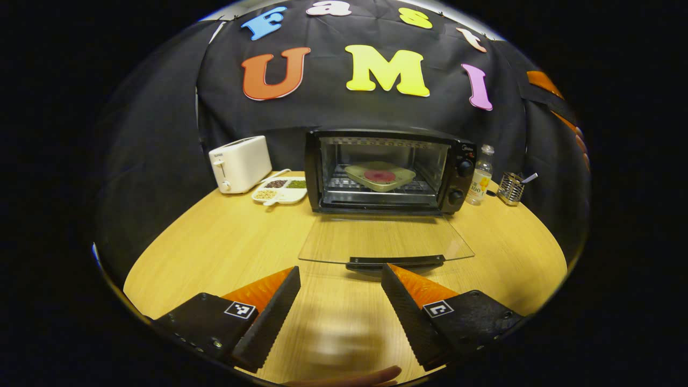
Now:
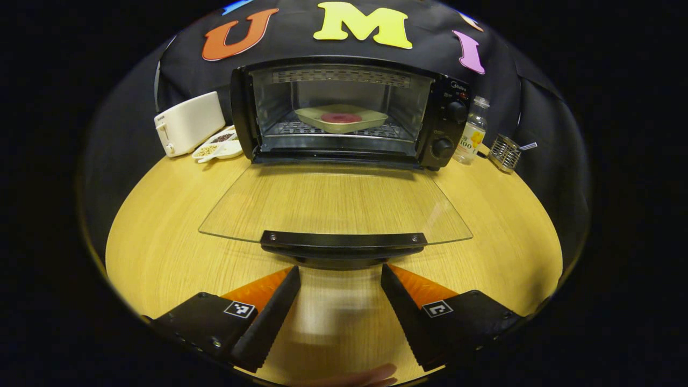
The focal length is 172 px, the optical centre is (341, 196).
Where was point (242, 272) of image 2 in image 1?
[321, 288]
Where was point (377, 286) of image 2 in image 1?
hidden
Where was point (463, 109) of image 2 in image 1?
[470, 166]
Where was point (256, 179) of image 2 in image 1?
[319, 224]
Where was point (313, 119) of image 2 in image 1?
[358, 177]
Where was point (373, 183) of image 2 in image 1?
[408, 227]
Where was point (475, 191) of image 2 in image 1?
[483, 226]
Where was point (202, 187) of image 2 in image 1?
[269, 226]
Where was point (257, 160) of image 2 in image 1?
[320, 209]
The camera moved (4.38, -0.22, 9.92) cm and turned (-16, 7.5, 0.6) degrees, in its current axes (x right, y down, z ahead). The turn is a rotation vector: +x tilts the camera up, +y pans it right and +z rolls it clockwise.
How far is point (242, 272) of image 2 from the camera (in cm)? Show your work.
Match in image 1: (321, 288)
Lens distortion: too large to triangulate
Depth: about 13.7 cm
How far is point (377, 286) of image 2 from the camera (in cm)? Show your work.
Match in image 1: hidden, so can't triangulate
Depth: about 13.9 cm
